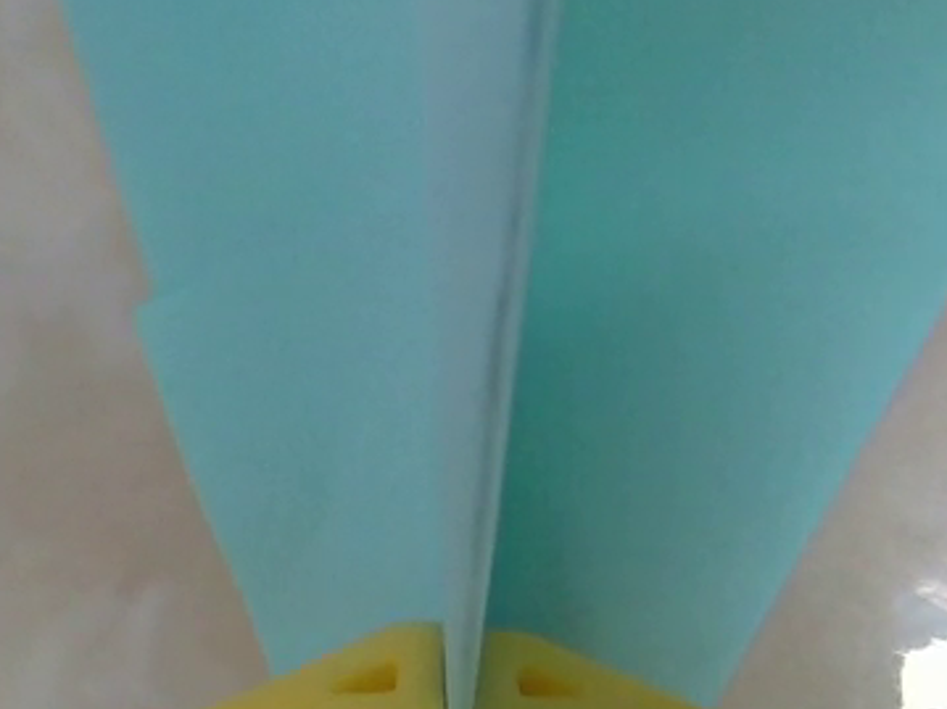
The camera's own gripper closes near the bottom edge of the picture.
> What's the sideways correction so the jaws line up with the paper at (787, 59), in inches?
About 1.1 in to the right.
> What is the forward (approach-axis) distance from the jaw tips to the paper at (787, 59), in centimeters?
2.3 cm from the fingertips.
